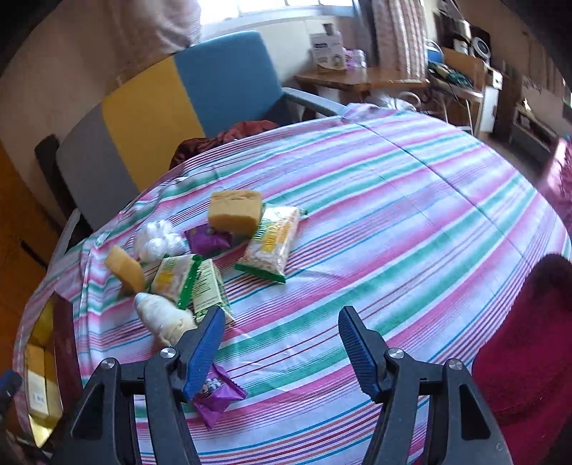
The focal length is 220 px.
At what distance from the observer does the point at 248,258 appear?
0.780ft

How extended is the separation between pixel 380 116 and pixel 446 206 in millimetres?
357

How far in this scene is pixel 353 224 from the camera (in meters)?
0.260

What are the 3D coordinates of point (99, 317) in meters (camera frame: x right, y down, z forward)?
(-0.297, 0.110, 0.255)

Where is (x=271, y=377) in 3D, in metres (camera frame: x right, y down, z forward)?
(-0.008, 0.114, 0.173)

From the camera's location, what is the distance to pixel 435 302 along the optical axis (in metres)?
0.173

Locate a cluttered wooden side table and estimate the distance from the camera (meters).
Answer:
(358,77), 0.693 meters

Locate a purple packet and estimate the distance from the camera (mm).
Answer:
(218, 393), 142 mm

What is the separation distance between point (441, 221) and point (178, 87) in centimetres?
95.1

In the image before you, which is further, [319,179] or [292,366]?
[319,179]

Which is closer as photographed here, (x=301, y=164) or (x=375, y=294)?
(x=375, y=294)

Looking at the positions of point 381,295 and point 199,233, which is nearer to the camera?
point 381,295

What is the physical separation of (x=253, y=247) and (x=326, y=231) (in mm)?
90

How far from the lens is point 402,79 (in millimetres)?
655

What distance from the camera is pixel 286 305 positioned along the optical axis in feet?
0.708

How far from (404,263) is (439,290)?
5.0 cm

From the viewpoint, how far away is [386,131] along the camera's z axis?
1.272 ft

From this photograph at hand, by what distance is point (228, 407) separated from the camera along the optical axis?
15.9 centimetres

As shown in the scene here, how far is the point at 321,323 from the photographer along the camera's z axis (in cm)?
19.5
